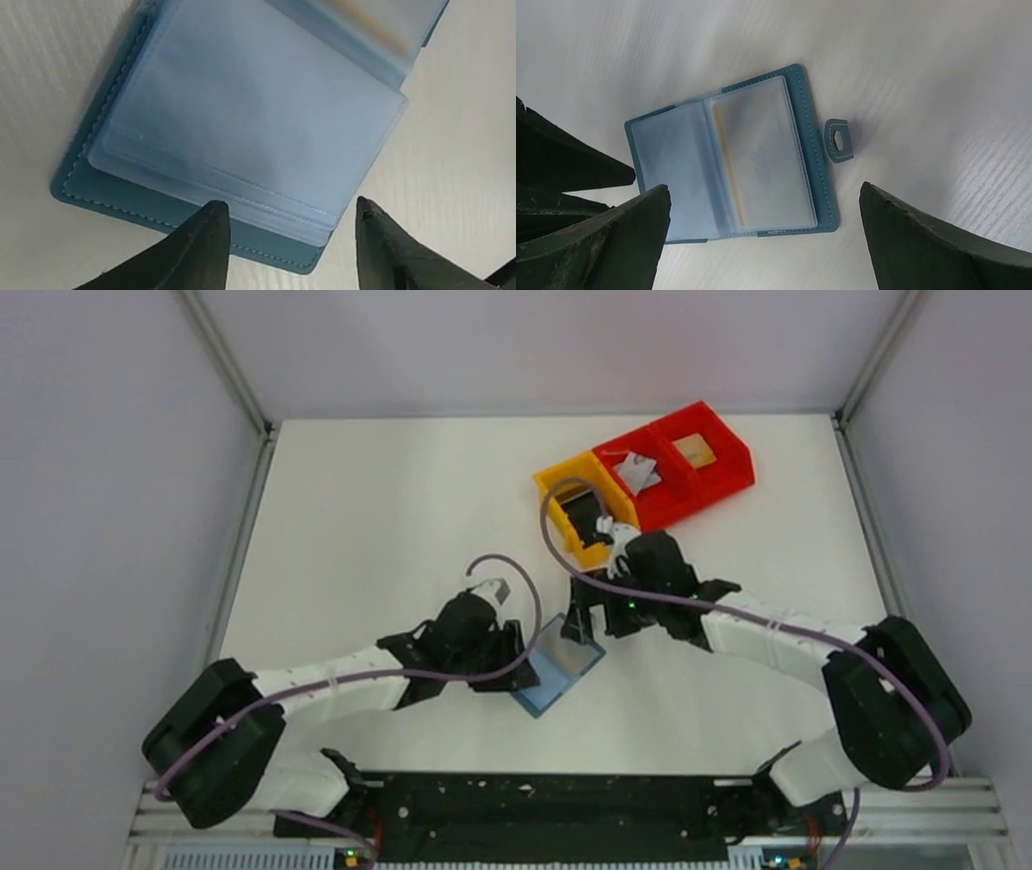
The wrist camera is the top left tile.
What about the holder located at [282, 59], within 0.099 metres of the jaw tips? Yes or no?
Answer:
yes
